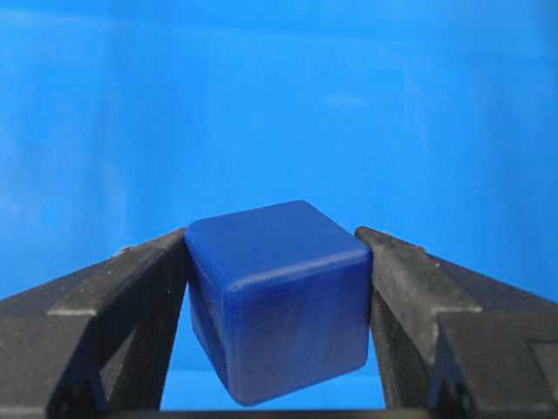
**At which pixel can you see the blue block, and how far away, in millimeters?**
[277, 298], 130 mm

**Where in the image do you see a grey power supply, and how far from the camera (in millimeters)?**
This photo doesn't show any grey power supply.

